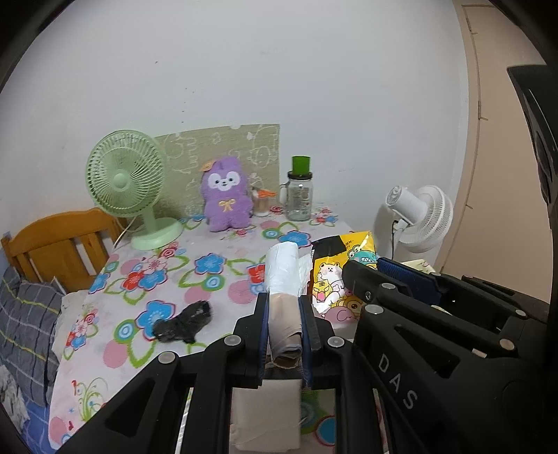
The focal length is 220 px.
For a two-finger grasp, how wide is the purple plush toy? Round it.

About 0.13 m

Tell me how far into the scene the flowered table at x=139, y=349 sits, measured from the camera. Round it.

About 0.26 m

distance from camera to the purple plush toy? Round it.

About 0.56 m

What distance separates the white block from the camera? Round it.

About 0.17 m

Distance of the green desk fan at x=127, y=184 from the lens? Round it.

About 0.37 m

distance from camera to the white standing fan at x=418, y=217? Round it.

About 0.69 m

